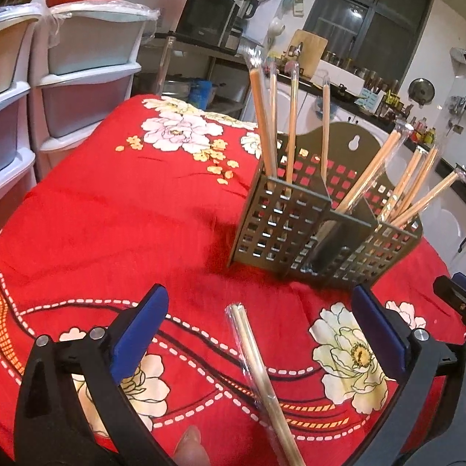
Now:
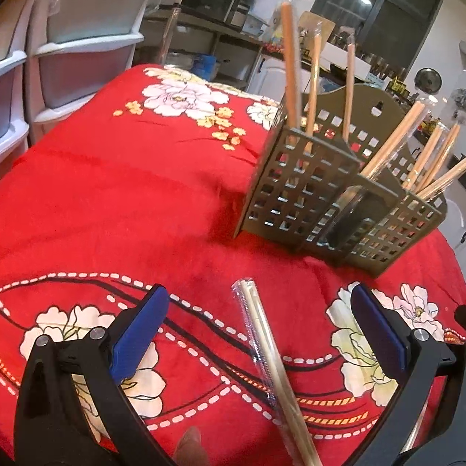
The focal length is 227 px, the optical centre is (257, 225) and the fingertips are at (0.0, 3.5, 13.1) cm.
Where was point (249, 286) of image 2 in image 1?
[239, 310]
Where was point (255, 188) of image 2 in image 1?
[242, 226]
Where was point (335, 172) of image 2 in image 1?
[310, 210]
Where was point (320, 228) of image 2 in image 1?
[302, 257]
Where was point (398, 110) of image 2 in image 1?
[375, 142]
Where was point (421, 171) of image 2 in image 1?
[400, 196]
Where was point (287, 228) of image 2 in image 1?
[273, 258]
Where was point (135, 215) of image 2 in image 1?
[139, 248]
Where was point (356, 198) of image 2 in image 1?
[333, 229]
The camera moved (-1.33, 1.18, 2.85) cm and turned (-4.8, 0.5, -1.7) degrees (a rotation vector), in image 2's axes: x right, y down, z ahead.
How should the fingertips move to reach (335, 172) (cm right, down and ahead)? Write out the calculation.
Same point in image 1: (310, 210)
Lens distortion: too large to triangulate
Depth by eye ≈ 14.9 cm
Right of the camera ≈ 5.4 cm
Down from the camera ≈ -3.8 cm
Offset = (right, down, depth) - fingertips = (5.4, -3.8, 14.9) - (0.0, 3.5, 13.1) = (5.4, -7.3, 1.8) cm
Is that point where the fingertips would close? no
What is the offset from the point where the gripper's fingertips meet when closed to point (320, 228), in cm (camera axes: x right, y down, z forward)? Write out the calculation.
Same point in image 1: (302, 257)
Lens distortion: small
With the camera's turn undone = (302, 257) rotated by (4.8, -0.5, 1.7) degrees = (299, 239)
Disparity in x = 299 - 320 = -21 px
Pixels from centre = 299 - 257 = 42 px
Depth = (focal length * move right - pixels from centre * move ahead) / disparity = (227 * (-1.33) - 42 * 2.85) / (-21) = (-301.91 - 119.7) / (-21) = -421.61 / (-21) = 20.1 cm
Right of the camera = (x - centre x) * depth / focal length = (320 - 257) * 20.1 / 227 = 5.6 cm
Down from the camera = (y - centre y) * depth / focal length = (228 - 225) * 20.1 / 227 = 0.3 cm
Offset = (right, down, depth) - fingertips = (5.6, 0.3, 20.1) - (0.0, 3.5, 13.1) = (5.6, -3.2, 7.0) cm
Is that point where the fingertips would close? no
